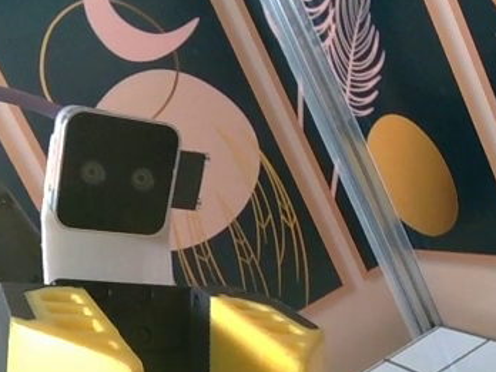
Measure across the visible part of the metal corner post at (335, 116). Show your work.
True size: about 5.2 cm
Endpoints: (316, 125), (350, 110)
Size in pixels = sqrt((350 - 316)^2 + (125 - 110)^2) = 37 px
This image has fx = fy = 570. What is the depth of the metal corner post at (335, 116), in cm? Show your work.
Distance = focal length * true size / size in pixels = 570 * 5.2 / 37 = 80.1 cm
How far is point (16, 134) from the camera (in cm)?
74.6
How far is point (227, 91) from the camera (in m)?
0.806
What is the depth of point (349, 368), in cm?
87.0
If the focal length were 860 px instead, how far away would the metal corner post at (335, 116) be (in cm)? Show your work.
Distance = focal length * true size / size in pixels = 860 * 5.2 / 37 = 120.9 cm
